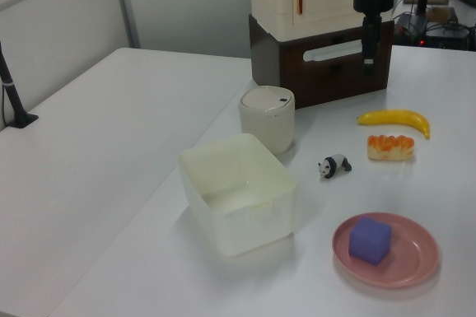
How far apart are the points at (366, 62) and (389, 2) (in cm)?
11.6
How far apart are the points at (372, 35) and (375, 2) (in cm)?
6.1
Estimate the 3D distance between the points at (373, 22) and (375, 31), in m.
0.034
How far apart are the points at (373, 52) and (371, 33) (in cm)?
3.5
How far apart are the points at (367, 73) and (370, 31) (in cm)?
9.4
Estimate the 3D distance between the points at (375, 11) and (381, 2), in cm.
1.7
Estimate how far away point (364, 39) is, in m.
0.927
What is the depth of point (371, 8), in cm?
92.4
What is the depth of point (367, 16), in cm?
93.4
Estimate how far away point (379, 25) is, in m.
0.955
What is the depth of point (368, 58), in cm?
96.1
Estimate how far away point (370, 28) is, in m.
0.916
